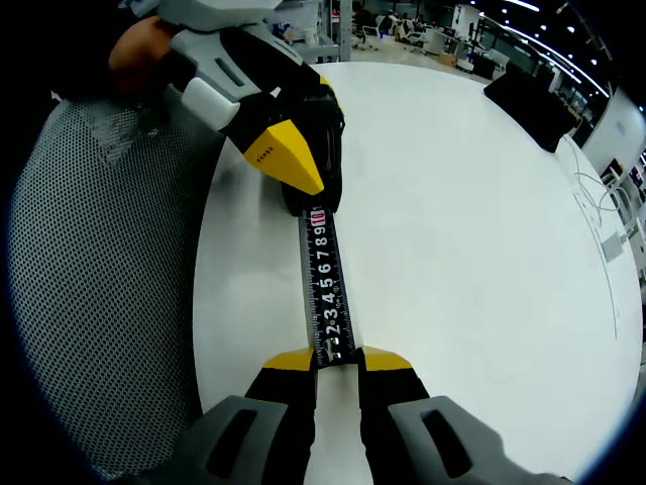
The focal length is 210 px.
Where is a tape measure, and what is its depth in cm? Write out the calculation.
Pixel: (324, 285)
Endpoints: (304, 289), (343, 283)
Span in pixels = √((343 − 304)² + (289 − 283)²) = 39 px
True span ≈ 2.6 cm
Depth = focal length × true span ÷ span in pixels = 210 × 2.6 ÷ 39 = 14.0 cm
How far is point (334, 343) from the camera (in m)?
0.118
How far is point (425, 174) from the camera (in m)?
0.190
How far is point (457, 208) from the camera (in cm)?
17.2
